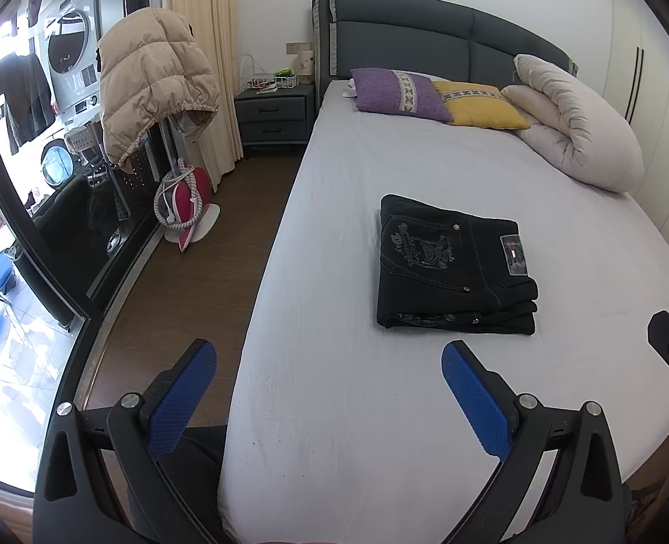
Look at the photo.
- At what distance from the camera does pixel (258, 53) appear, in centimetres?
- 128.0 centimetres.
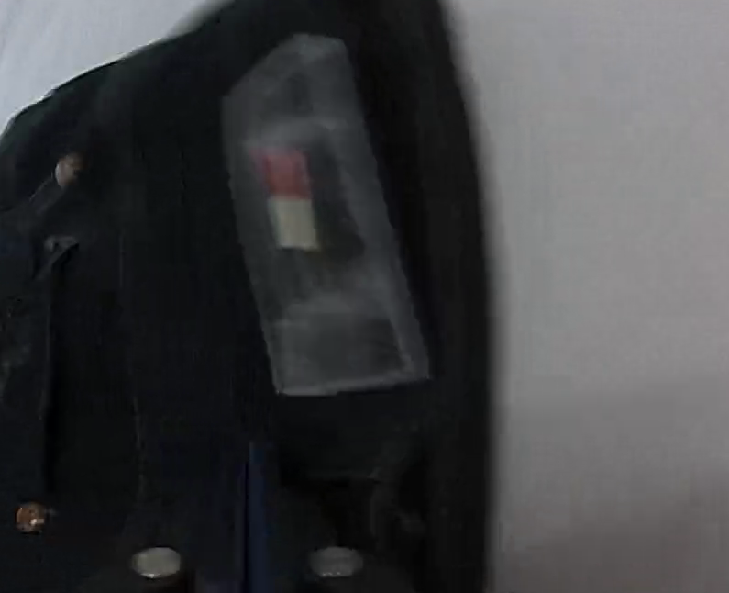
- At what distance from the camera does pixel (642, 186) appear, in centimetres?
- 12.7 centimetres.
